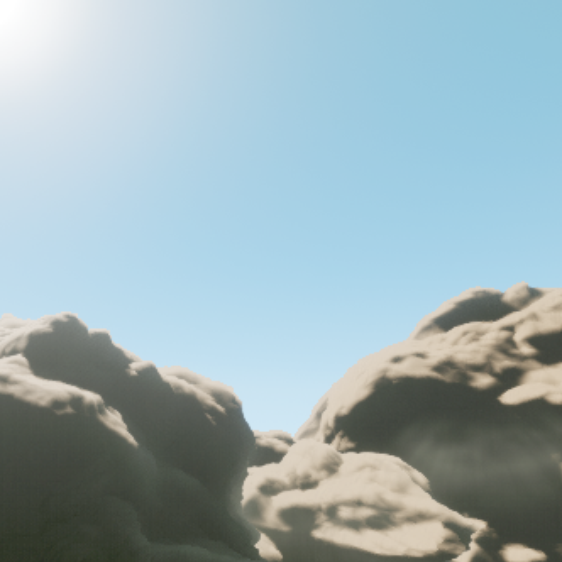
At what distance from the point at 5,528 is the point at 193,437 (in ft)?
89.1

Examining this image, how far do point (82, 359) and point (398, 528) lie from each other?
50.0 m

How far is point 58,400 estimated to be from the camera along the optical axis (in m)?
40.3

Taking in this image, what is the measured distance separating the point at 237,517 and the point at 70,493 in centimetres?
2741

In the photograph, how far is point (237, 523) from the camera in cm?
5749

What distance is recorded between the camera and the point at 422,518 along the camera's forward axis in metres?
75.7

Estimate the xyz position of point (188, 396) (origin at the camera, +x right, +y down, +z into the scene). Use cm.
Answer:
(-1150, 1471, 6398)

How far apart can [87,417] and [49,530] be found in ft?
29.9

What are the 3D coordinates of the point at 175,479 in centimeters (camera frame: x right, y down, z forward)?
(-1050, 1994, 5013)

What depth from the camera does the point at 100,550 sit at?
3325 centimetres

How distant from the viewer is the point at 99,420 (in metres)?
41.3

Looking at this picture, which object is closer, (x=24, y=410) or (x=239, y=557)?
(x=24, y=410)

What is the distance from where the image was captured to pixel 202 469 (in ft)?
182

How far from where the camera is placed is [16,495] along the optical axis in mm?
33814

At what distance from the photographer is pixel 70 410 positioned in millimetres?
39800

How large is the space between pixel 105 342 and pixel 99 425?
69.8 ft

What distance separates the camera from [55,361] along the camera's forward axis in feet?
164

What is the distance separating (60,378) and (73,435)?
1072 cm

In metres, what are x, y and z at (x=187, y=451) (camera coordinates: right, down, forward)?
(-10.54, 19.27, 57.00)
